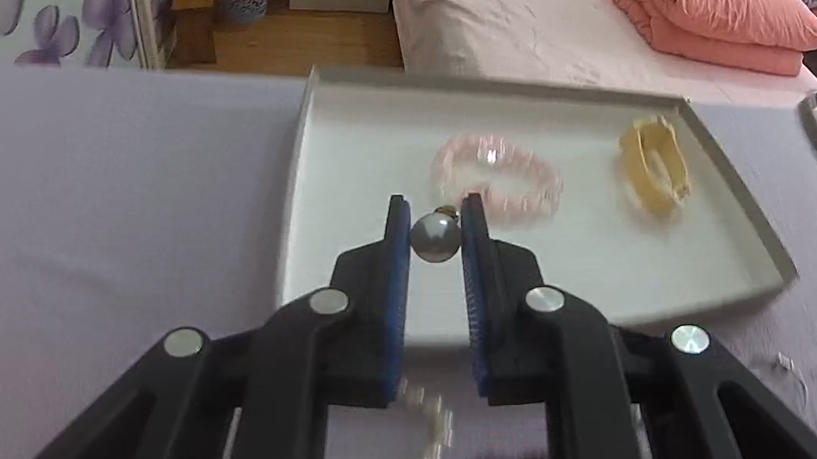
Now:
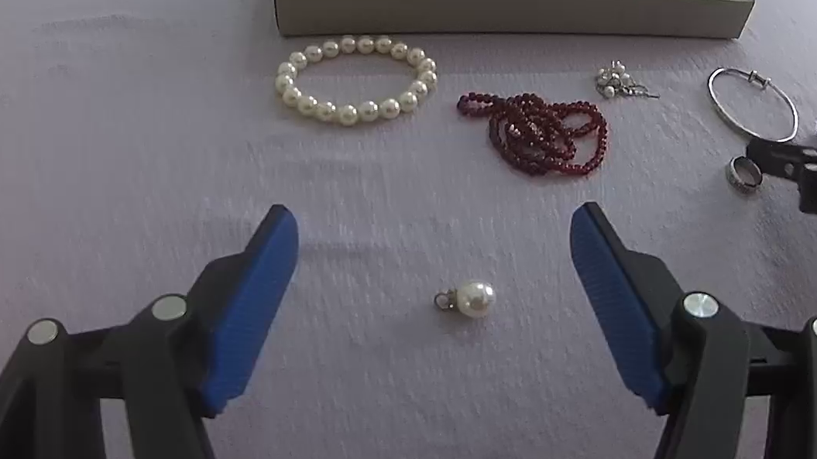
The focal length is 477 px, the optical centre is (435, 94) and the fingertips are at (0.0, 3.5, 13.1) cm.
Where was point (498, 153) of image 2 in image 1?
out of view
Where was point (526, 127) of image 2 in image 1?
out of view
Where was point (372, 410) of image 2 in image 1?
out of view
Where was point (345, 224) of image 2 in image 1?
out of view
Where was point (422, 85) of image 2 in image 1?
[437, 453]
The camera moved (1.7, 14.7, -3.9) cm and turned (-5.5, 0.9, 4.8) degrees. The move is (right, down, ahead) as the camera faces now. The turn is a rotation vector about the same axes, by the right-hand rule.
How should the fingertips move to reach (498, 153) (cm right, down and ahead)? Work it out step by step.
Same point in image 1: out of view, so can't triangulate
Estimated depth ≈ 20.5 cm
Right of the camera = (x - centre x) * depth / focal length = (498 - 435) * 20.5 / 477 = 2.7 cm
Down from the camera = (y - centre y) * depth / focal length = (153 - 94) * 20.5 / 477 = 2.5 cm
From the fingertips = (right, down, depth) - fingertips = (2.7, 2.5, 20.5) - (0.0, 3.5, 13.1) = (2.7, -1.0, 7.4) cm
Would the fingertips close on that exact spot? no
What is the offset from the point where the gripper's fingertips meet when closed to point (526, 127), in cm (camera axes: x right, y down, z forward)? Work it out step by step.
Same point in image 1: out of view, so can't triangulate
Estimated depth ≈ 20.9 cm
Right of the camera = (x - centre x) * depth / focal length = (526 - 435) * 20.9 / 477 = 4.0 cm
Down from the camera = (y - centre y) * depth / focal length = (127 - 94) * 20.9 / 477 = 1.4 cm
From the fingertips = (right, down, depth) - fingertips = (4.0, 1.4, 20.9) - (0.0, 3.5, 13.1) = (4.0, -2.1, 7.8) cm
Would the fingertips close on that exact spot? no
